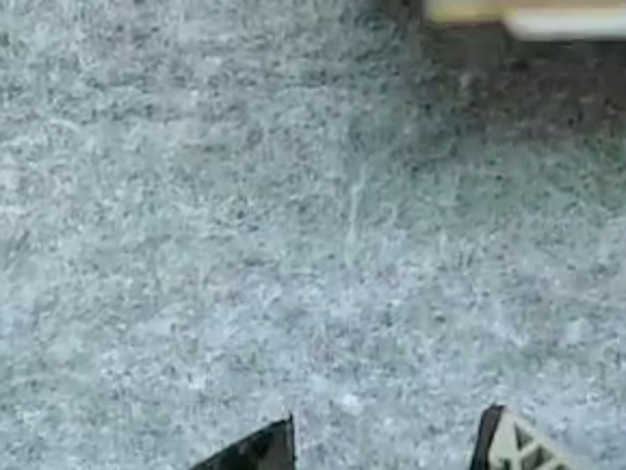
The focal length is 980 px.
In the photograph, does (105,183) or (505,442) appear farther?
(105,183)

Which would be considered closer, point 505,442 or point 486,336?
point 505,442

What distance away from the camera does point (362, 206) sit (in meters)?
0.153

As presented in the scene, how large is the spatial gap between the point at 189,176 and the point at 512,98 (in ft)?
0.171

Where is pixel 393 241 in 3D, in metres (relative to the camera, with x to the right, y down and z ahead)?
(0.012, 0.001, 0.151)

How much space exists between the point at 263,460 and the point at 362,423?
3.1 centimetres

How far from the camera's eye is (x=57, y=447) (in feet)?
0.490

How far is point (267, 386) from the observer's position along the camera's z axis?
0.487ft

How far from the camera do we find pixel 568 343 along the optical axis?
0.479 ft

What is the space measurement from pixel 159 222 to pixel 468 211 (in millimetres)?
48

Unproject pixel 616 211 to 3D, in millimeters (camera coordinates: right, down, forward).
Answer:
(46, -4, 149)

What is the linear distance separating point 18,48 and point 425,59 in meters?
0.066

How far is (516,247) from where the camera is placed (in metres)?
0.150

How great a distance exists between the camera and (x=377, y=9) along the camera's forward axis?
0.159 meters

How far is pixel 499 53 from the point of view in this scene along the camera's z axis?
0.512ft

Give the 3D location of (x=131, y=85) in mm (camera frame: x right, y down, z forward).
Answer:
(-29, -24, 160)

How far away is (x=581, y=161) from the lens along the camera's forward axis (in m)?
0.151

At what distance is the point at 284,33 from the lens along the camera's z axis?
16.0cm
